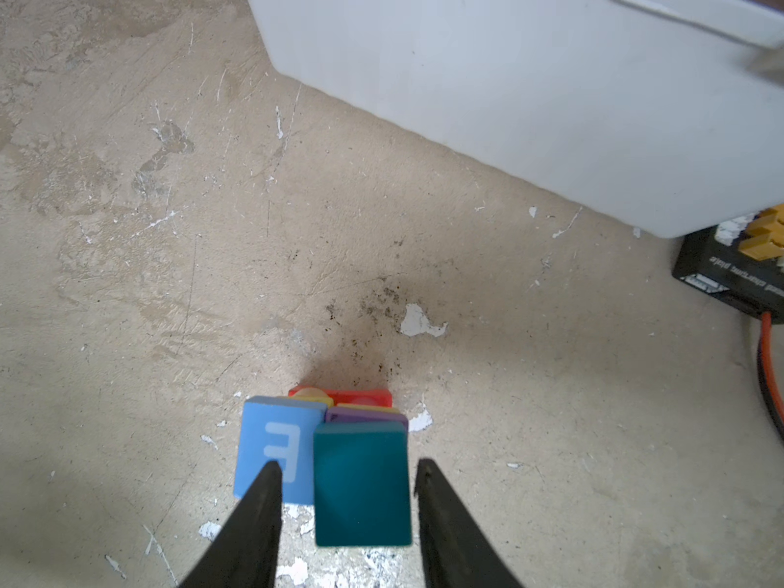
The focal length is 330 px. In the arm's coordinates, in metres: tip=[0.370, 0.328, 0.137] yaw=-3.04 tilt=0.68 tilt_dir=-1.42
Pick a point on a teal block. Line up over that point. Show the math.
Teal block: at (358, 484)
Spot straight below the gripper: (344, 479)
Offset right in the picture ~ 0.004 m
Offset up in the picture ~ -0.001 m
Picture right, in the arm's axes = (cos(yaw), sin(yaw)) = (cos(-3.04), sin(-3.04)) = (-0.995, -0.101)
Picture up, in the arm's axes = (-sin(yaw), cos(yaw)) = (0.101, -0.995)
Move = offset right * picture right + offset up * picture up = 0.004 * (-0.995, -0.101) + (-0.001) * (0.101, -0.995) = (-0.004, 0.001) m
New position = tip + move = (0.370, 0.328) + (-0.004, 0.001) = (0.366, 0.329) m
Length of the move = sqrt((-0.004)**2 + 0.001**2) = 0.004 m
Lined up to begin with (within 0.02 m)? 0.004 < 0.02, so yes
